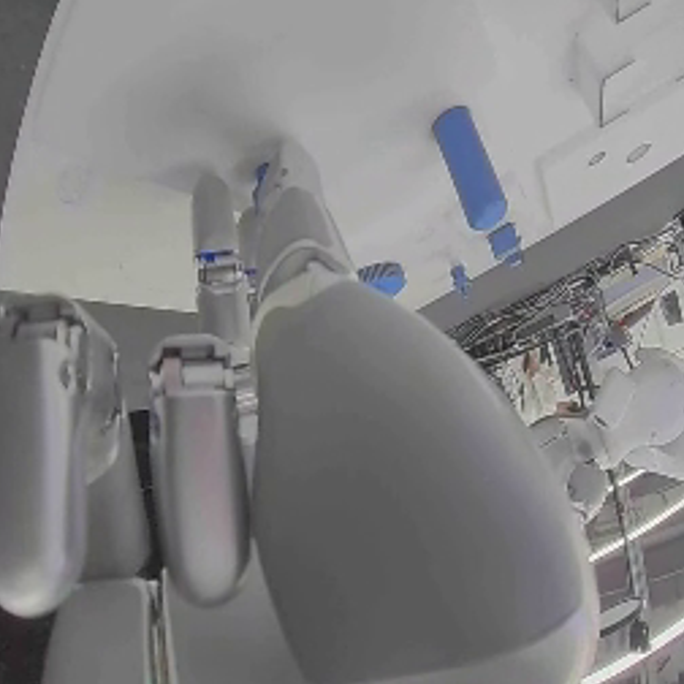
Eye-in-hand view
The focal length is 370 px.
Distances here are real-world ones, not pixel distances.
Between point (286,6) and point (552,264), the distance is 20.6 inches.
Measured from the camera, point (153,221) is 5.7 inches away.
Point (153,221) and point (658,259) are 39.1 inches apart.
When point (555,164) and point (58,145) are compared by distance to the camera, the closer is point (58,145).
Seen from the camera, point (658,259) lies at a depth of 26.2 inches.
